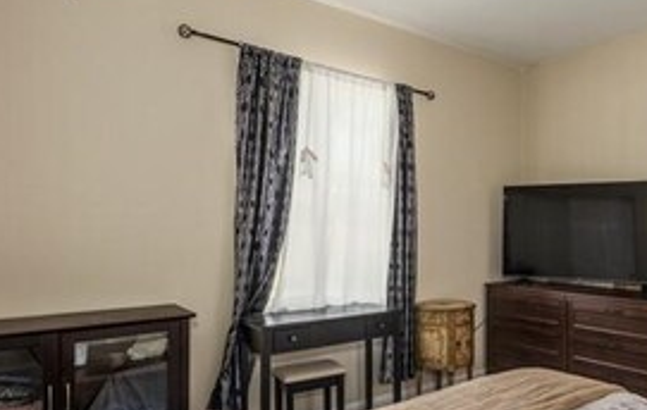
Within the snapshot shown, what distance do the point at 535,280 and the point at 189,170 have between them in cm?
256

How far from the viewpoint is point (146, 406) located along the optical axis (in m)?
2.90

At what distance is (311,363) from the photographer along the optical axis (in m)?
3.44

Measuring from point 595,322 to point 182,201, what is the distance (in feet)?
8.53

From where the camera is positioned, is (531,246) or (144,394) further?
(531,246)

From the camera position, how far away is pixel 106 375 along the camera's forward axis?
111 inches

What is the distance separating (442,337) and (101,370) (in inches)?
79.6

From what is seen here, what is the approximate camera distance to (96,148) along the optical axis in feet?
10.7

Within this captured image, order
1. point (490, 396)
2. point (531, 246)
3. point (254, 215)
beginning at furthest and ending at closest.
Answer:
point (531, 246) → point (254, 215) → point (490, 396)

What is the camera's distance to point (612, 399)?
6.30 ft

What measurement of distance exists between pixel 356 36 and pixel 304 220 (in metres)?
1.27

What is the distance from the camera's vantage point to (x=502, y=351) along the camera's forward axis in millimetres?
4137

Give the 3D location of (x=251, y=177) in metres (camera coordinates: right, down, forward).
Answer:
(-0.34, -0.14, 3.51)

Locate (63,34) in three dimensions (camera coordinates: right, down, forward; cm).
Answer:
(-113, -77, 323)

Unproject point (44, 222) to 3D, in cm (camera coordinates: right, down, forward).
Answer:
(-121, 11, 313)

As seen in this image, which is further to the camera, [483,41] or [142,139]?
[483,41]

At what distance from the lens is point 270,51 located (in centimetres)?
363

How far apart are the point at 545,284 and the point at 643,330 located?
0.99 meters

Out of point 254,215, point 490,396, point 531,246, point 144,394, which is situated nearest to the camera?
point 490,396

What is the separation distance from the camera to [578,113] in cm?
423

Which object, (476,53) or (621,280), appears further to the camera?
(476,53)

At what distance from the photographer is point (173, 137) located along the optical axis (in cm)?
342

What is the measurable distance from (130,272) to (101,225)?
0.88 feet
